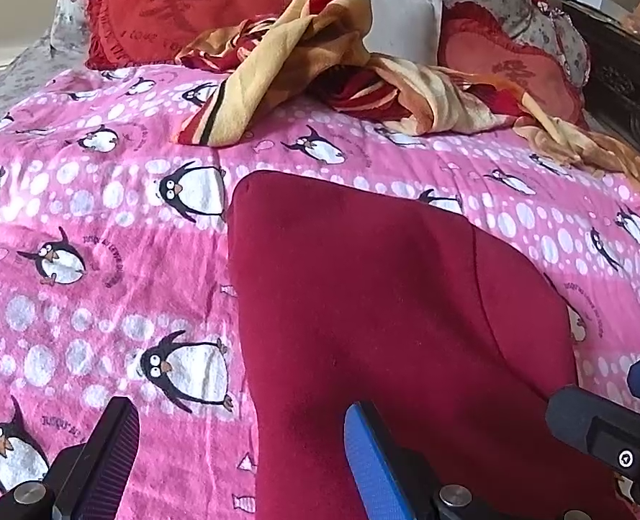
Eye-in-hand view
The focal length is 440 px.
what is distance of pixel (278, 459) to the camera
0.16 m

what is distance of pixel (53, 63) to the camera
0.68 m

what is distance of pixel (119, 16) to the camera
0.66 m

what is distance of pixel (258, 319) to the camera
0.20 m

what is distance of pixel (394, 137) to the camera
0.44 m

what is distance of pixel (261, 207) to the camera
0.24 m

